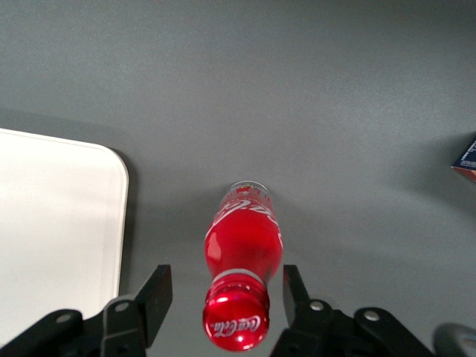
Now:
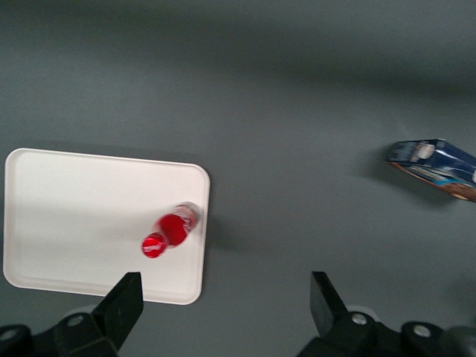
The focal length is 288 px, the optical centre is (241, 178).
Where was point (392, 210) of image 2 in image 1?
[448, 247]
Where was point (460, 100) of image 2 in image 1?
out of view
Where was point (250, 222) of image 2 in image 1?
[200, 250]
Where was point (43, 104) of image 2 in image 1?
out of view
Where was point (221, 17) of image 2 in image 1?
out of view
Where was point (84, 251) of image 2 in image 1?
out of view
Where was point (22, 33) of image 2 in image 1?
out of view
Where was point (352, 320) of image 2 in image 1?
on the gripper
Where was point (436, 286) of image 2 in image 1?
out of view
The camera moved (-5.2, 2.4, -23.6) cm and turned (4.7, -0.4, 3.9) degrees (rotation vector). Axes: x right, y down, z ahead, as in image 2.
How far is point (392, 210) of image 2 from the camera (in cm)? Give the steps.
Match in image 1: (448, 247)
Lens distortion: small
Without the rotation = (448, 247) rotated by (-4.7, 0.4, -3.9) degrees = (461, 258)
Shift in x = 461 − 392 = 69 px
Pixels from centre = 461 − 241 = 220 px
Depth = (focal length × move right − pixels from centre × move ahead) / shift = (288 × (-5.2) − 220 × (-23.6)) / 69 = (-1497.6 − (-5192)) / 69 = 3694.4 / 69 = 53.5 cm
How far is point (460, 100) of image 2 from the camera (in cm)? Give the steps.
Match in image 1: out of view, so can't triangulate
Estimated depth ≈ 50.9 cm
